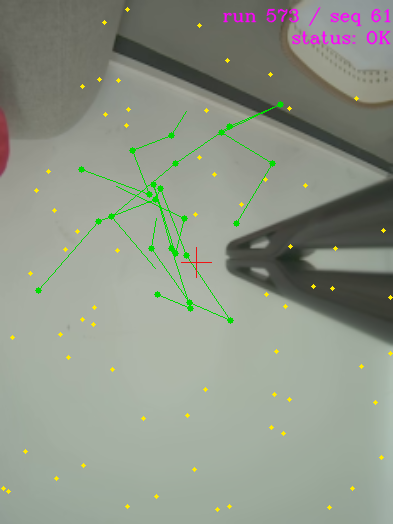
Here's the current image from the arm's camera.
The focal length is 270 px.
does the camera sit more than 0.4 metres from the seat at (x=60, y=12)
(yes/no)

no

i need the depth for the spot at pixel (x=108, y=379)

0.515 metres

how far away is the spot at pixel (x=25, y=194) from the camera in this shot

0.470 metres

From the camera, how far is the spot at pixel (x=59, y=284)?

0.487 metres

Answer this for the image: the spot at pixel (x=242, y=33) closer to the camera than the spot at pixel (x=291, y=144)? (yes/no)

yes

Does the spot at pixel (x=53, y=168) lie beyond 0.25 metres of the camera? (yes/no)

yes

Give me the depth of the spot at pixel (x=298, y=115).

0.744 metres

